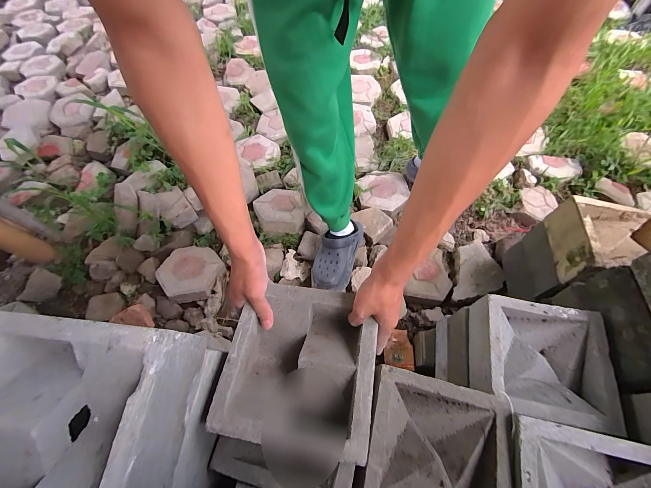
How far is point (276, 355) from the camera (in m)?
0.376
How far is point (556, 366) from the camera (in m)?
0.504
